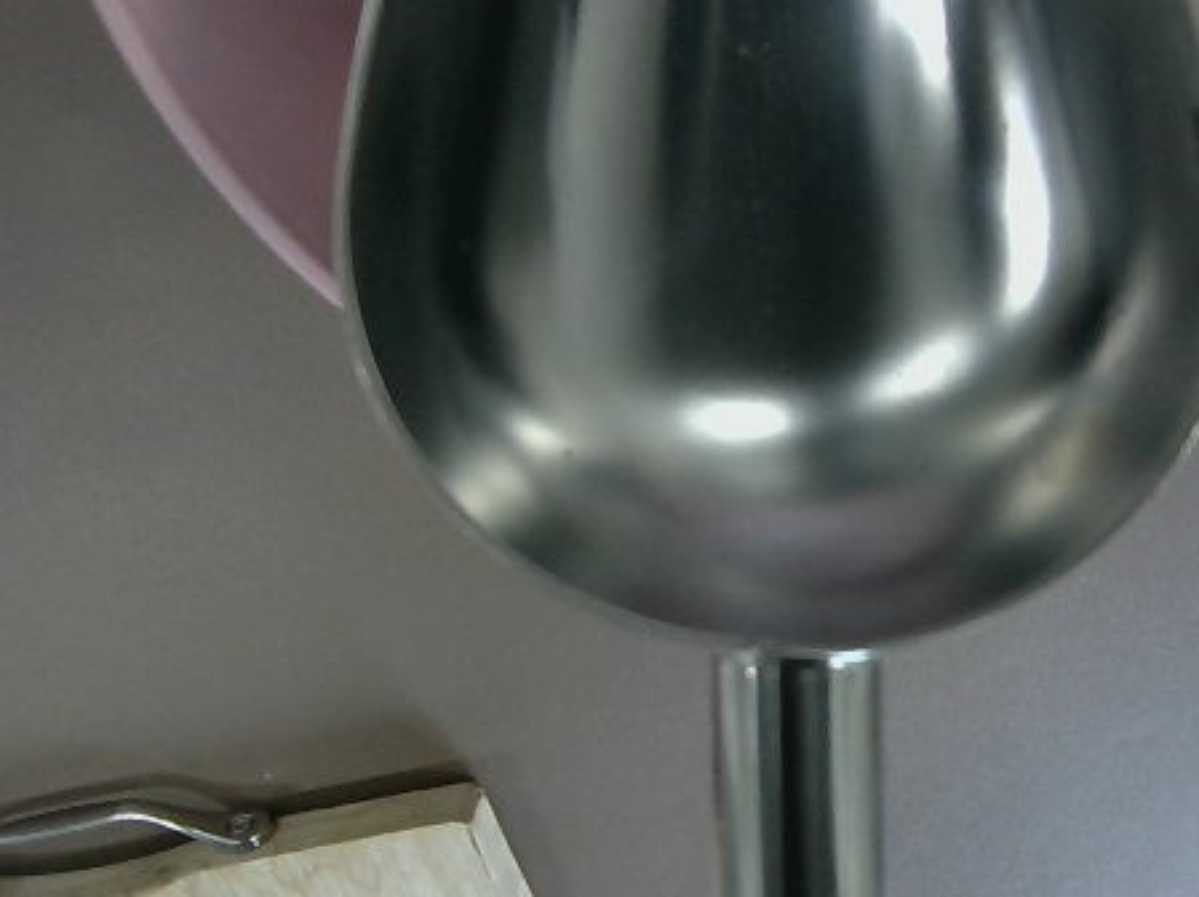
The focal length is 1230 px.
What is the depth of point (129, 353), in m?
0.289
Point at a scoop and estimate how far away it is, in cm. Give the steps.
Position in the image: (794, 188)
Opposite edges: (415, 448), (1181, 448)
Size in pixels = 1181 - 415 = 766 px
Physical size ~ 8.2 cm
Distance from the camera = focal length * physical size / size in pixels = 1230 * 8.2 / 766 = 13.2 cm
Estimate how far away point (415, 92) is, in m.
0.130
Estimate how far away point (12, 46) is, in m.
0.259
